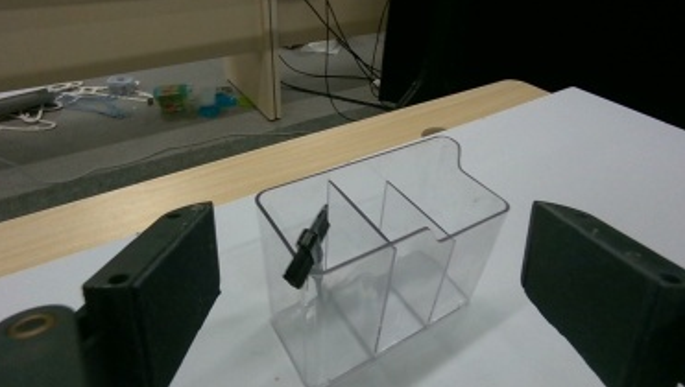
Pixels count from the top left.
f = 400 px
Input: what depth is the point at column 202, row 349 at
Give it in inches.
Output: 9.2 in
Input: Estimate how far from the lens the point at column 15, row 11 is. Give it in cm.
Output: 110.6 cm
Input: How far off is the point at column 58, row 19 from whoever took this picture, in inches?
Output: 46.1 in
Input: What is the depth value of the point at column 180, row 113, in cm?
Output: 179.6 cm
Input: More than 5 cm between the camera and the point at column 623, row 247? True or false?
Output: true
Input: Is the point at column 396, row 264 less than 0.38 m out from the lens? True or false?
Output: true
